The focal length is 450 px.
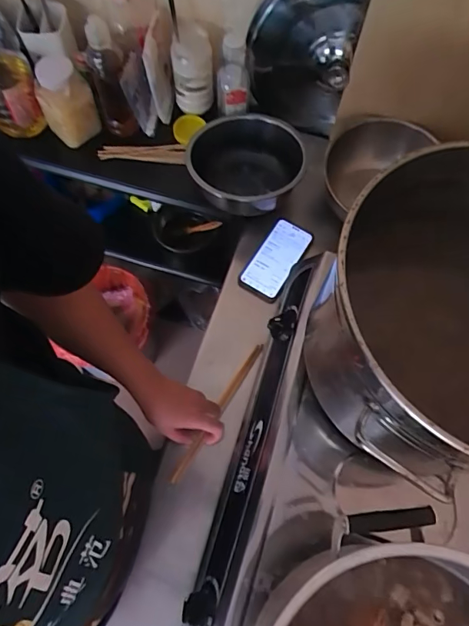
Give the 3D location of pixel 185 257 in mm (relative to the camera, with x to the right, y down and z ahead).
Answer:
(-130, -149, 1188)

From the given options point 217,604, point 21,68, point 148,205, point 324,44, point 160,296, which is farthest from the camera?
point 160,296

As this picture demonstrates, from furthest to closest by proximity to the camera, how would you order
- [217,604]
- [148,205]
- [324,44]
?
[148,205]
[324,44]
[217,604]

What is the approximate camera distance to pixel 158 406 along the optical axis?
0.651 metres

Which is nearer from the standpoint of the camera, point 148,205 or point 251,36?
point 251,36

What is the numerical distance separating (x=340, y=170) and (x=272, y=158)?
0.479ft

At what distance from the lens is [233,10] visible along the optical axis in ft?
2.777

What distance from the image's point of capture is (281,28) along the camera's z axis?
0.854 meters

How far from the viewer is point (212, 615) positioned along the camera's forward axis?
575mm

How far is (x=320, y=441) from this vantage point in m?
0.794

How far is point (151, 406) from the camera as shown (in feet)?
2.136

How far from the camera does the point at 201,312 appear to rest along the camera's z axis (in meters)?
1.495

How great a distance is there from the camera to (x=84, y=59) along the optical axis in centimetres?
85.4

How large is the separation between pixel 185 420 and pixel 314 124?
70.6cm

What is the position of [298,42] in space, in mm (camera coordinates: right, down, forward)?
(124, -522, 860)

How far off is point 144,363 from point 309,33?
2.250 feet

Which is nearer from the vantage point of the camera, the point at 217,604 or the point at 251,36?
the point at 217,604

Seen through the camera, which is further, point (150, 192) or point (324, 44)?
point (150, 192)

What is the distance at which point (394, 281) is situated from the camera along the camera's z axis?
25.66 inches

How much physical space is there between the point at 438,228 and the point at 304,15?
483mm

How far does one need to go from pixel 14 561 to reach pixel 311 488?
59.6cm

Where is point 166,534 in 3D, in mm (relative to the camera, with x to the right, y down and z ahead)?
(-109, 357, 717)

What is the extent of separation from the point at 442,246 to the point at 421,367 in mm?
177
